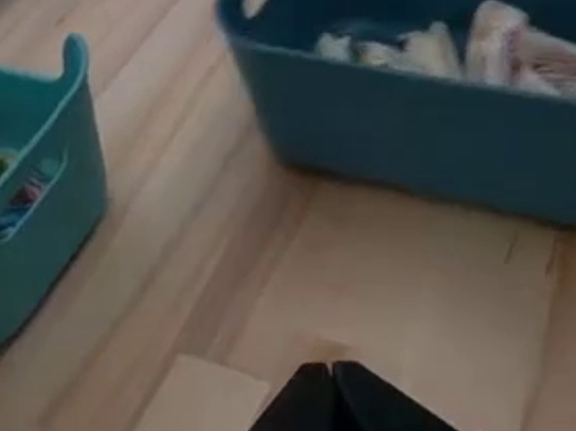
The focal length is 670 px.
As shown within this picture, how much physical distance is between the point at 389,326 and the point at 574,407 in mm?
75

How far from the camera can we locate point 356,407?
0.279ft

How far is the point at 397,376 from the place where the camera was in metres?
0.258

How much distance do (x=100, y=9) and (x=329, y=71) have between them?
237mm

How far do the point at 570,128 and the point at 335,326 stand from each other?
4.54 inches

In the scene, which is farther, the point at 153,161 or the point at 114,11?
the point at 114,11

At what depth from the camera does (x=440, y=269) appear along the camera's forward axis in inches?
11.40

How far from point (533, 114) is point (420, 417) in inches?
7.44

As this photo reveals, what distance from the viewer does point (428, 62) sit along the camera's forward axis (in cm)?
34.0

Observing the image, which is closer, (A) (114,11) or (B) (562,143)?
(B) (562,143)

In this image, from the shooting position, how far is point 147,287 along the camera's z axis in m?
0.295

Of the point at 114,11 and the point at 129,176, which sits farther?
the point at 114,11

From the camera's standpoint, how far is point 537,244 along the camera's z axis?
0.966 ft

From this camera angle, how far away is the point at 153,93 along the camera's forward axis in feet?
1.249

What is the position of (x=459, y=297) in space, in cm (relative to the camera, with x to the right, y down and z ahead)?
(7.1, 3.5, 27.9)

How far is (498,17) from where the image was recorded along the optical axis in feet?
1.119

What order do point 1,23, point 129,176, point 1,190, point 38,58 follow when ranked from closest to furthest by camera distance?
1. point 1,190
2. point 129,176
3. point 38,58
4. point 1,23

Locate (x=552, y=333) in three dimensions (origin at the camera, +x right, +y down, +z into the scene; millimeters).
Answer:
(104, 47, 265)

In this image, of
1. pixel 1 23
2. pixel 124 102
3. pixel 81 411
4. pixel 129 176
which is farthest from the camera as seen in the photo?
pixel 1 23

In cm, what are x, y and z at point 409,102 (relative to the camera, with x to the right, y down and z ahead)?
(4.6, -4.3, 26.3)

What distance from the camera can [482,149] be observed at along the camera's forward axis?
0.272 m

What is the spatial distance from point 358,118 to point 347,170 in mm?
39

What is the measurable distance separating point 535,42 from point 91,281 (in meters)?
0.239
